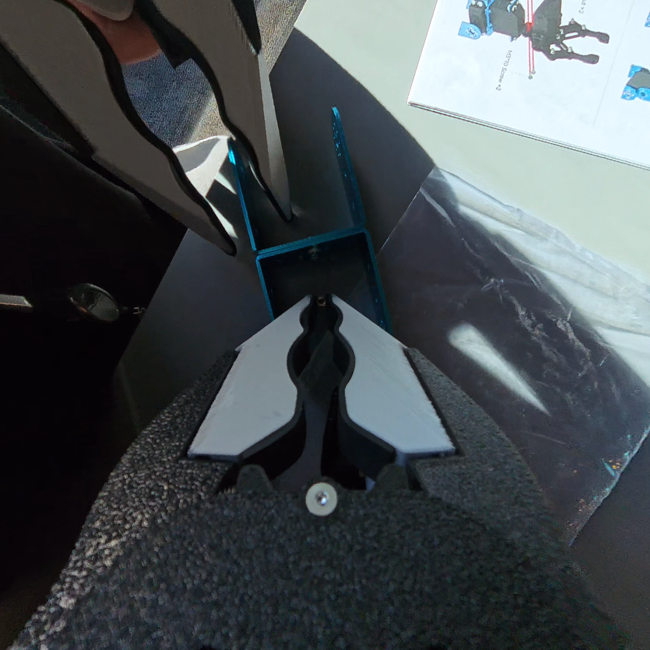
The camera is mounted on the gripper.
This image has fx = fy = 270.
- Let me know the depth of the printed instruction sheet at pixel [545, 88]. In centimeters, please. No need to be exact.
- Roughly 15 cm.
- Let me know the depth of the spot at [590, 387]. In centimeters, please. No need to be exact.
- Roughly 15 cm.
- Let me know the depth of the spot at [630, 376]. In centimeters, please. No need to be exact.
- Roughly 15 cm.
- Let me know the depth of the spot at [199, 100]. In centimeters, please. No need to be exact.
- Roughly 90 cm.
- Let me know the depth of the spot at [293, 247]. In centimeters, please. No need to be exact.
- Roughly 13 cm.
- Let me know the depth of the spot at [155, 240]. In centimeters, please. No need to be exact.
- Roughly 21 cm.
